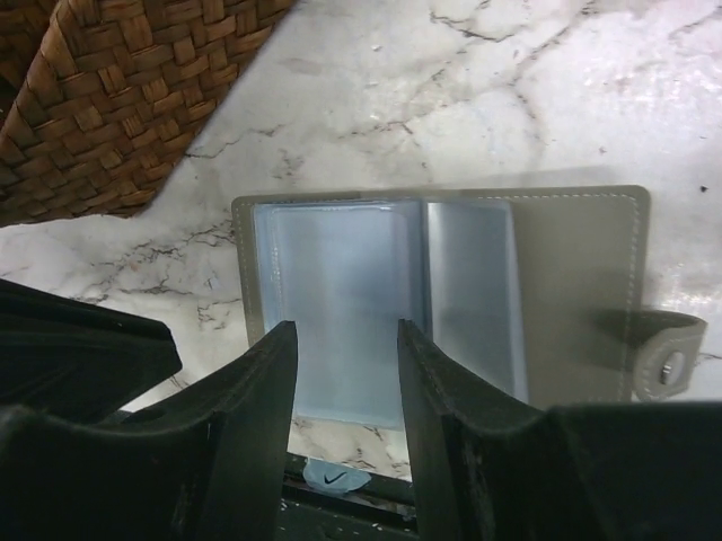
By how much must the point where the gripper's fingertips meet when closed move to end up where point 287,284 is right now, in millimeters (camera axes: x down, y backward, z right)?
(-15, -39, -27)

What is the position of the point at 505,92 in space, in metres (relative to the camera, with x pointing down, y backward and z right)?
(-0.064, -0.155, 0.050)

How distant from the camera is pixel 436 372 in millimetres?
97

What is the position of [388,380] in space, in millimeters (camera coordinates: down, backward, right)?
(44, -183, 10)

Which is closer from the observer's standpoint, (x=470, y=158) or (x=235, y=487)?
(x=235, y=487)

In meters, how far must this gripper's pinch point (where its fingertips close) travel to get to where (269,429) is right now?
0.054

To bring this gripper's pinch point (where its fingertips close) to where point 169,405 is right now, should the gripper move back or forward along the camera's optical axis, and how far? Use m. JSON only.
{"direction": "back", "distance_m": 0.069}

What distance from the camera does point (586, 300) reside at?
16.5 cm

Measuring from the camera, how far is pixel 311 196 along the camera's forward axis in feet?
0.620

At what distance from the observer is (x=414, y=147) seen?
0.558ft

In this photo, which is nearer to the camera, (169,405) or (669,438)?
(669,438)

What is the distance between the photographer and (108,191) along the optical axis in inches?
7.34

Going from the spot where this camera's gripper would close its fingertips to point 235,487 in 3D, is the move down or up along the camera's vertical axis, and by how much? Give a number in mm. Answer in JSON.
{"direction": "down", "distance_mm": 17}

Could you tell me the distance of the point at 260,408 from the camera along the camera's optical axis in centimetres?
9.1

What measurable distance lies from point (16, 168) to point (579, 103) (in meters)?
0.186

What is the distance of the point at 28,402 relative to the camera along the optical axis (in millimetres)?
135

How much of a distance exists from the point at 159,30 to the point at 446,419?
14.1cm

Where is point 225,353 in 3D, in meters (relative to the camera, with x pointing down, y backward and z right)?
(0.041, -0.225, -0.071)

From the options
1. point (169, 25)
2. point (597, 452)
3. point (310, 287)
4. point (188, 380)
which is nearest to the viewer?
point (597, 452)

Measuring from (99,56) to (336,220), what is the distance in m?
0.092

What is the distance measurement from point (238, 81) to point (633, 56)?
0.148 meters

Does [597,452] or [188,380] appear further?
[188,380]

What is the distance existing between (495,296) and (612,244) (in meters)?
0.045

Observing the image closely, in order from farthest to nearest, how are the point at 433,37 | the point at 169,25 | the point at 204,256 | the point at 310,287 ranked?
the point at 204,256 > the point at 310,287 > the point at 433,37 > the point at 169,25

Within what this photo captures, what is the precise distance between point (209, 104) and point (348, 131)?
5.9 cm

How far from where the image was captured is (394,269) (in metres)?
0.172

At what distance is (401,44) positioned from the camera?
0.534 feet
